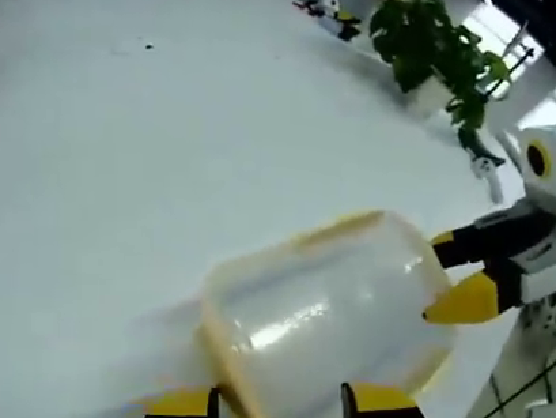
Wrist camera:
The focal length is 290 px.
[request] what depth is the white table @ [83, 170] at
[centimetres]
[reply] 19.6 centimetres
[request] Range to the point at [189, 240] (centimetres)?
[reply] 20.6 centimetres
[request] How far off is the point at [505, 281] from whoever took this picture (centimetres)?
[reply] 13.2 centimetres
